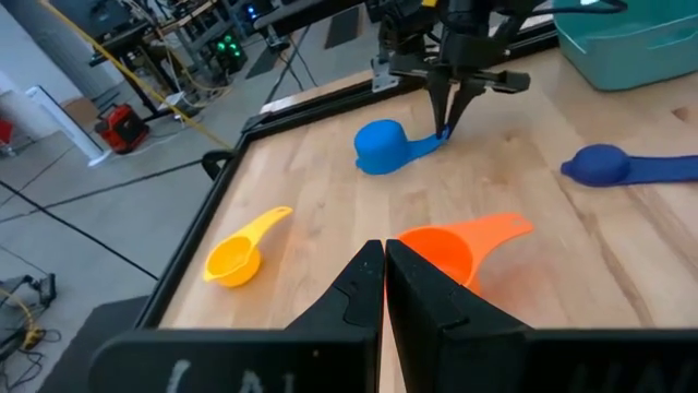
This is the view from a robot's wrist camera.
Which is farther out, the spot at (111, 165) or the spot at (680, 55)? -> The spot at (111, 165)
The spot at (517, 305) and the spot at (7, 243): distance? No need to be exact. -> About 4.34 meters
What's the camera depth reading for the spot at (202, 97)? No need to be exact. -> About 4.25 meters
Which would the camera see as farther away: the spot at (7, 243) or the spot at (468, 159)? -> The spot at (7, 243)
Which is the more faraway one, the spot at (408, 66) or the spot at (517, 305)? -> The spot at (408, 66)
